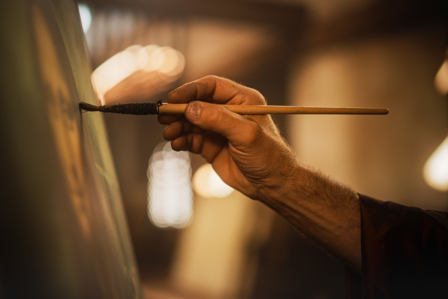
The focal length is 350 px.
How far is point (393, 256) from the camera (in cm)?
39.9
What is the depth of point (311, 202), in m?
0.455
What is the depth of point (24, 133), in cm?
20.8
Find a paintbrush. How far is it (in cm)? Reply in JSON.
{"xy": [234, 108], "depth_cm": 38.1}
